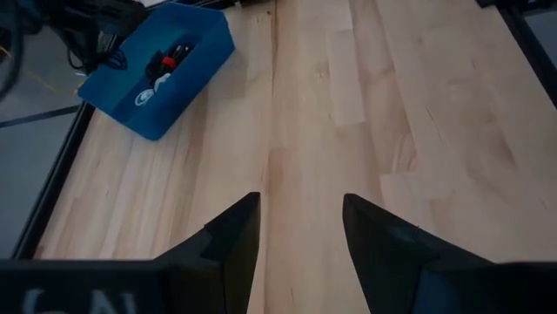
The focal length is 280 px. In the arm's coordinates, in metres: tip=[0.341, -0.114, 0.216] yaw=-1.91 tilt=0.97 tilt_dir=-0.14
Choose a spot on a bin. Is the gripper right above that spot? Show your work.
Bin: at (144, 112)
Where the gripper would land: (350, 296)
Error right in the image: about -0.275 m
Error up in the image: about 0.257 m
Image right, in the arm's axes = (cos(yaw), sin(yaw)) = (cos(-1.91), sin(-1.91)) = (-0.333, -0.943)
Image up, in the arm's axes = (-sin(yaw), cos(yaw)) = (0.943, -0.333)
Move = error right * image right + error up * image up = -0.275 * (-0.333, -0.943) + 0.257 * (0.943, -0.333) = (0.334, 0.174) m
New position = tip + move = (0.341, -0.114) + (0.334, 0.174) = (0.675, 0.060) m
Length of the move = sqrt(0.334^2 + 0.174^2) = 0.377 m
Lined up (within 0.02 m)? 0.377 >= 0.02, so no
